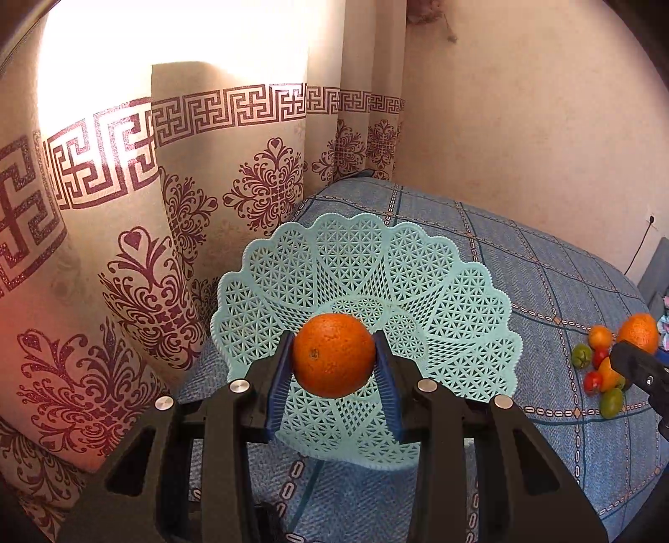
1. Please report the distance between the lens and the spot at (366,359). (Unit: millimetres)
102 millimetres
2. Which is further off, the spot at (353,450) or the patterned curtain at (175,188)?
the patterned curtain at (175,188)
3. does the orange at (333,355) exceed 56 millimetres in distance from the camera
yep
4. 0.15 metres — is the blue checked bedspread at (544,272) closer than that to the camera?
nope
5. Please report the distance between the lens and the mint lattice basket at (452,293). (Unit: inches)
8.5 inches
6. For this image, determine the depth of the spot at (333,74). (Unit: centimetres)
32.9 centimetres
